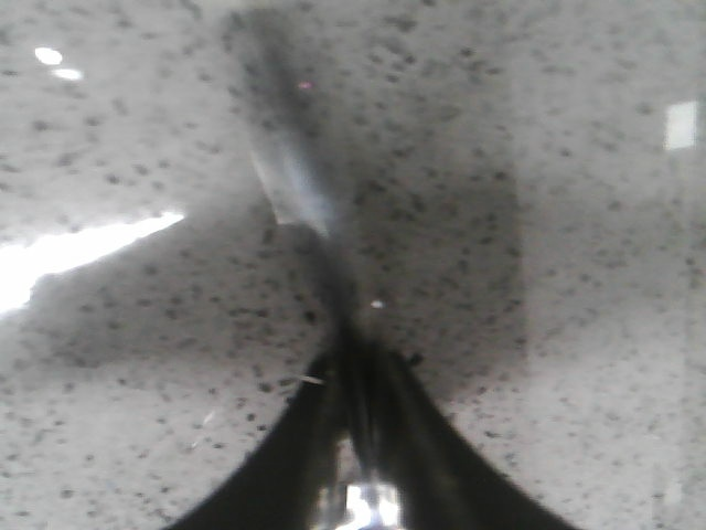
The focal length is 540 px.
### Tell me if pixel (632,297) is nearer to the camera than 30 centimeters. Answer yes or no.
Yes

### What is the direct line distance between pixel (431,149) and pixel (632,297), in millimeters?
Roughly 63 millimeters.

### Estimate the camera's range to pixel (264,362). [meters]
That's 0.119 meters.

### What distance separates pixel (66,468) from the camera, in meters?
0.119 meters, roughly.

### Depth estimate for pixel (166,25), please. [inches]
It's about 3.8 inches away.

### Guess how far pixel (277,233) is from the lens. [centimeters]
11.1 centimeters from the camera.

